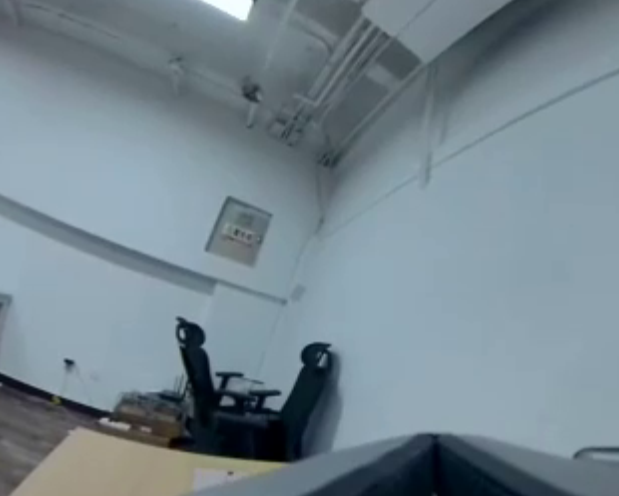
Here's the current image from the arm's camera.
Please tell me the depth of the spot at 428,265 as seen from the camera.
A) 5.8 ft
B) 3.8 ft
C) 8.8 ft
D) 13.5 ft
=> B)
Between the spot at 324,273 and the spot at 388,261, which is further from where the shot was taken?
A) the spot at 324,273
B) the spot at 388,261
=> A)
The spot at 388,261 and the spot at 364,89: distance?
A) 5.2 ft
B) 23.2 ft
C) 11.0 ft
=> A)
Between the spot at 188,415 and the spot at 370,103, which is further from where the shot was taken?
A) the spot at 370,103
B) the spot at 188,415
=> A)
Camera distance of the spot at 588,29?
A) 2.3 ft
B) 4.3 ft
C) 7.8 ft
=> A)
